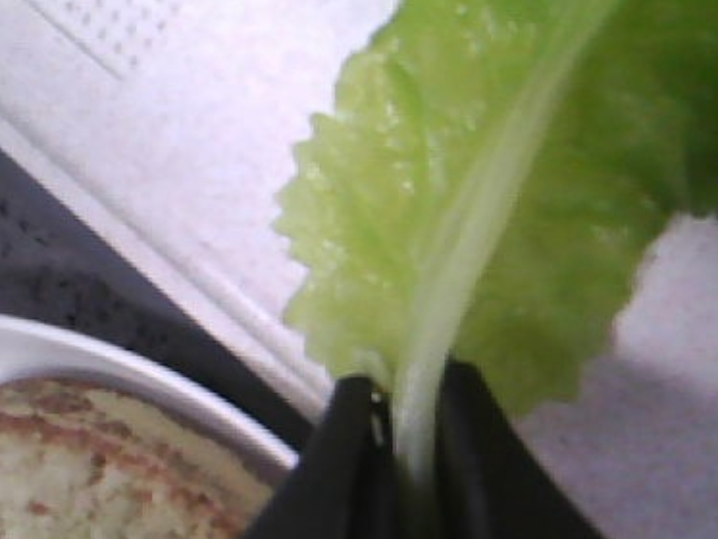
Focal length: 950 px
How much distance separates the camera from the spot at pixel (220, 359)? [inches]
Approximately 6.0 inches
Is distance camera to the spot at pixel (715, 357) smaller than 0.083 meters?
Nope
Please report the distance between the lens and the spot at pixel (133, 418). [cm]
Approximately 14.5 centimeters
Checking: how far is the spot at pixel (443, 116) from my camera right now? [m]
Approximately 0.125 meters
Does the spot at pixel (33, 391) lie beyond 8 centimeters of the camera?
Yep
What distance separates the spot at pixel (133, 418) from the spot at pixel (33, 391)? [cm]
Approximately 1.7 centimeters
